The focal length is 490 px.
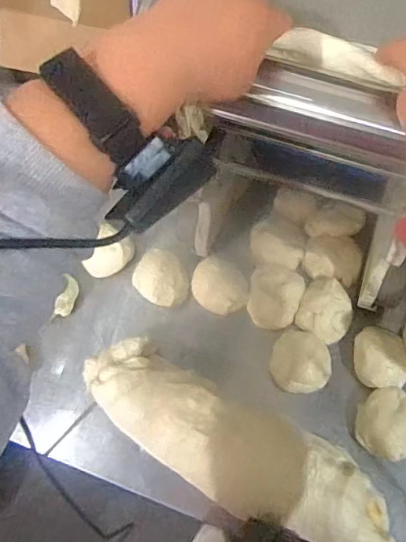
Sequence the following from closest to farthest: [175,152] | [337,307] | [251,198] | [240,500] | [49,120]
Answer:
[49,120]
[175,152]
[240,500]
[337,307]
[251,198]

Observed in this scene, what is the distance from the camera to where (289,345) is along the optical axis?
1.905 ft

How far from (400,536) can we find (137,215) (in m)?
0.474

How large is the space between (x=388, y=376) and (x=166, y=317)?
27.9cm

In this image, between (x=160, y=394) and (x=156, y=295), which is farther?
(x=156, y=295)

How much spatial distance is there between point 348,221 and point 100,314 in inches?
13.38

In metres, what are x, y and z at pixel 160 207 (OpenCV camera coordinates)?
(-0.024, -0.039, 0.292)

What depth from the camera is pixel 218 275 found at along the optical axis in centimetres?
61.9

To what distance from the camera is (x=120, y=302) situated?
0.658 metres

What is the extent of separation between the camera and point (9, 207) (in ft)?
0.798

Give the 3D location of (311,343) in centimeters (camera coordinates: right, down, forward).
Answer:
(12.9, 8.1, 57.2)

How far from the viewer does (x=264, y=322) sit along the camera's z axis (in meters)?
0.616

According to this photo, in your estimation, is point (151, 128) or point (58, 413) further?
point (58, 413)

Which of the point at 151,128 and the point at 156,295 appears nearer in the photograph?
the point at 151,128

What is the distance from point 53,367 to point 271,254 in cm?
29.8

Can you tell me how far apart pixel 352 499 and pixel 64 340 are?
375 mm

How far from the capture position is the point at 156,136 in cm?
27.9

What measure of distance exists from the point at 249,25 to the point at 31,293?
0.204m

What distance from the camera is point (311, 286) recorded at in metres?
0.605

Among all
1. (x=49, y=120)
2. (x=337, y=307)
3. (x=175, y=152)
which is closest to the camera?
(x=49, y=120)

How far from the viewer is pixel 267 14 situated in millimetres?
312

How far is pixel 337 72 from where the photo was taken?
360 millimetres

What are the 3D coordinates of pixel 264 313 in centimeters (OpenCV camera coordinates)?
(7.9, 5.0, 61.2)
